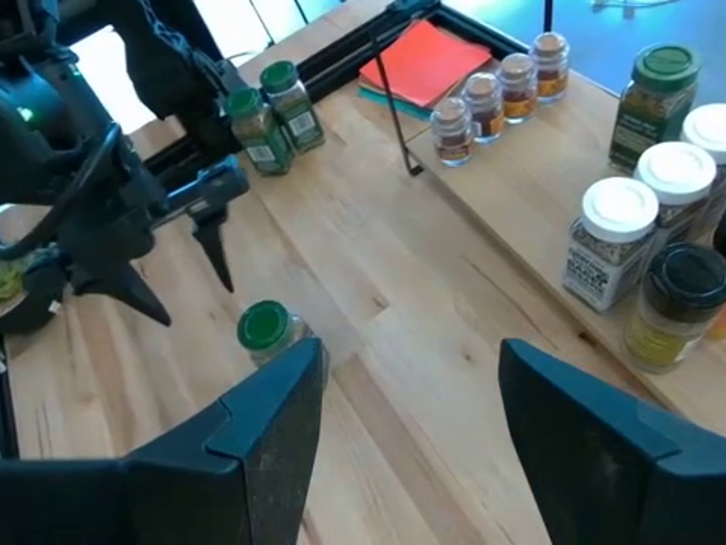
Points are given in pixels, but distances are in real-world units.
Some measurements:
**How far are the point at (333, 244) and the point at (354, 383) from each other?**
16.6 centimetres.

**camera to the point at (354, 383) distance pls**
45.7 centimetres.

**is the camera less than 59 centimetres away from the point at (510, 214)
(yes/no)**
Yes.

